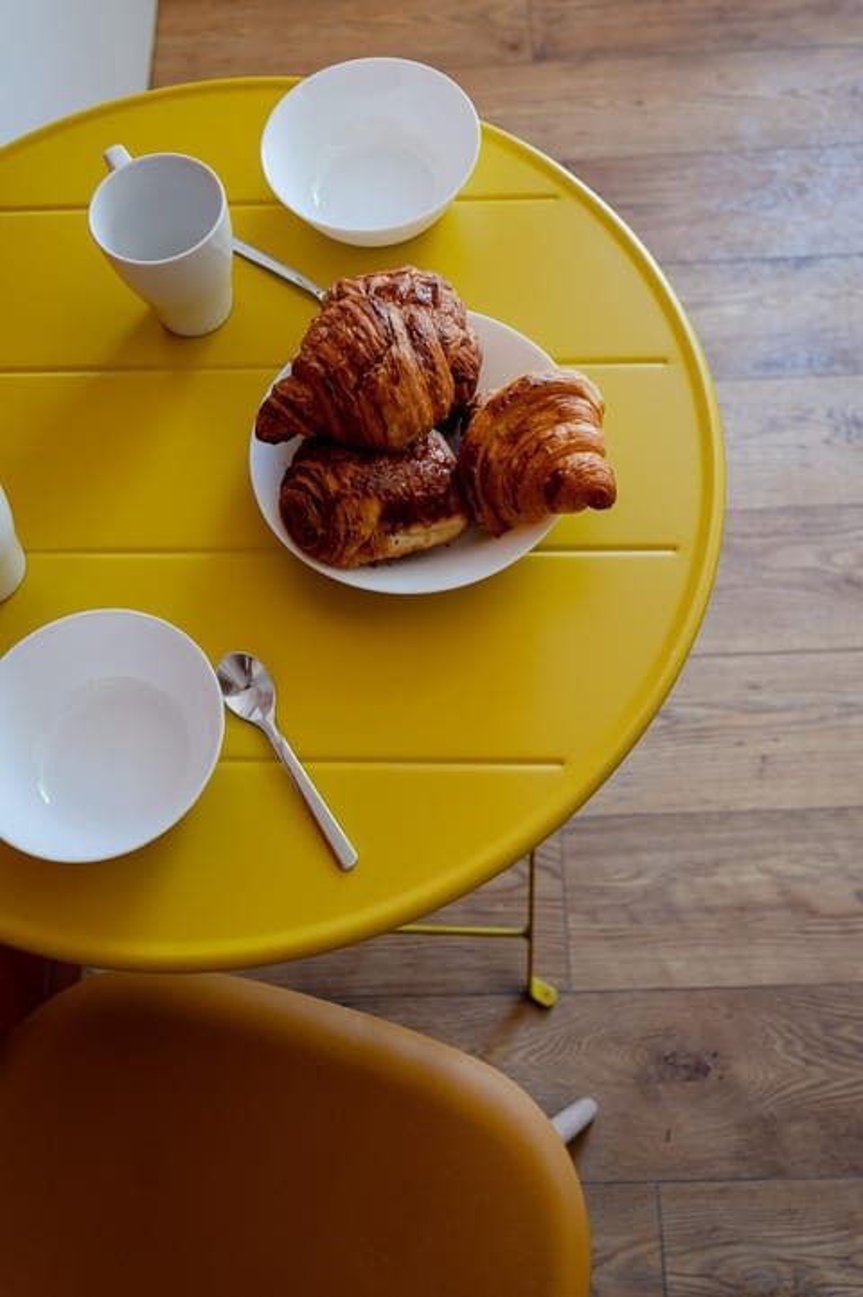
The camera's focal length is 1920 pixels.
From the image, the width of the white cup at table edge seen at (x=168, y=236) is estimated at 8 cm.
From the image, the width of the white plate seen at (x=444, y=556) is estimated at 19 cm.
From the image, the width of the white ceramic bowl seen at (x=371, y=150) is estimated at 15 cm.
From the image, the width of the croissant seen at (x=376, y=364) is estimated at 10 cm.
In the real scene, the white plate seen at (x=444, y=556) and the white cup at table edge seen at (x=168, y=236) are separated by 29 cm, point to point.
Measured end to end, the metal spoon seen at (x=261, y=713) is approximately 15 cm.
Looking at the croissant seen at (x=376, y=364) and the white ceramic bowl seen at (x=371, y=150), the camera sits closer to the croissant.
